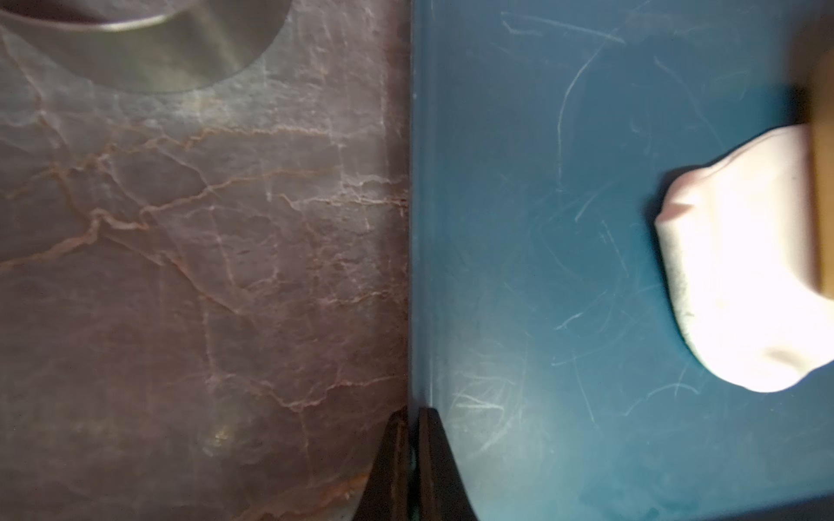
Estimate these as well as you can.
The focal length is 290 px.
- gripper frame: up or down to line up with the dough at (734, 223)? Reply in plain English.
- In the gripper's own frame, pointing straight at the dough at (734, 223) requires the gripper to move up.
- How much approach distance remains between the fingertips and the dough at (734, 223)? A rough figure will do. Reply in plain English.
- In the pointing direction, the distance still to close between the jaws and the dough at (734, 223) is 4 cm.
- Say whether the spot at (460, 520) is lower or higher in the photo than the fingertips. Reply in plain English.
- The spot at (460, 520) is lower in the photo.
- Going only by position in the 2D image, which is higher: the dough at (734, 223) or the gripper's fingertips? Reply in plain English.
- In the 2D image, the dough at (734, 223) appears higher than the gripper's fingertips.
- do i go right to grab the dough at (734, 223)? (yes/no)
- yes
